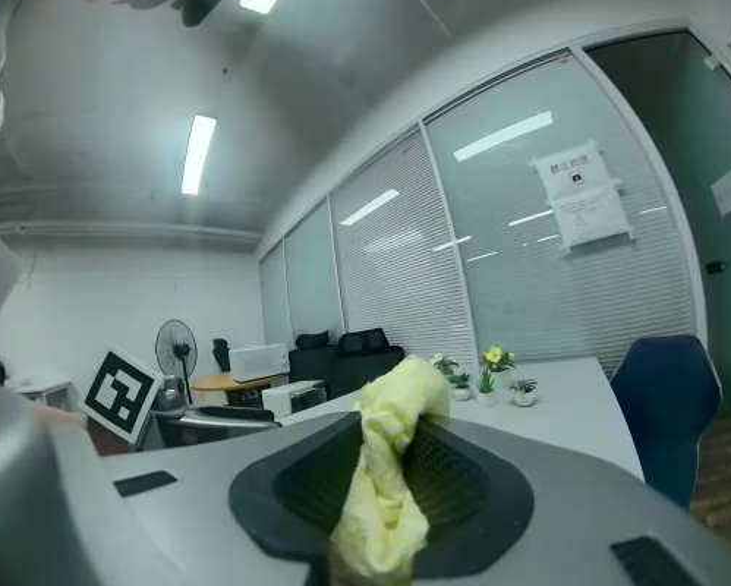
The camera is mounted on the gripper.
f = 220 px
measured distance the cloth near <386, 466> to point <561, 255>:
119 centimeters
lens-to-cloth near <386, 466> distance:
9 centimeters
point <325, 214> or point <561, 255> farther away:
point <325, 214>
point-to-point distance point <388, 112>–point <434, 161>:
81 centimeters
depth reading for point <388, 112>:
161 centimeters
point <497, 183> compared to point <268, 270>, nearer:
point <497, 183>
